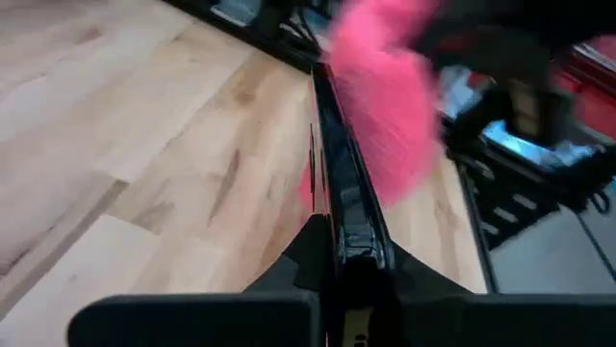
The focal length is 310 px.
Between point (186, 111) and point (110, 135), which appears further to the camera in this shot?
point (186, 111)

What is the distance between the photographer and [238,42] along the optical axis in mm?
487

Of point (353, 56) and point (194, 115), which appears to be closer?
point (353, 56)

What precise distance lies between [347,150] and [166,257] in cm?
18.9

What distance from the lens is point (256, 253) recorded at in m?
0.261

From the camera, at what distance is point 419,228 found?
1.203ft

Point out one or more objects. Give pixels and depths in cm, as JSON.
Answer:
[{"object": "smartphone", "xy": [339, 183], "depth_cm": 8.4}]

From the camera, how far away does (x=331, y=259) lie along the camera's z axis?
0.072 metres

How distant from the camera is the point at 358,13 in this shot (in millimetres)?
184

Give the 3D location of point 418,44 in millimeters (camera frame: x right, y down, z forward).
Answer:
(62, -77, 180)

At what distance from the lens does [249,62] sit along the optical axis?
0.462 meters

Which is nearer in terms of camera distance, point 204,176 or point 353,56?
point 353,56

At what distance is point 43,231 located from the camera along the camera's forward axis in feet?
0.677

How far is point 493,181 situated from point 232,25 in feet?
1.752

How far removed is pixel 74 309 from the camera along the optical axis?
186 mm

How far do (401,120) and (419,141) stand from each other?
0.015 metres

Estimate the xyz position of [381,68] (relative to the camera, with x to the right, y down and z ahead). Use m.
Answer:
(0.038, -0.058, 0.167)

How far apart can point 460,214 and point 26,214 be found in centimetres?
45.0
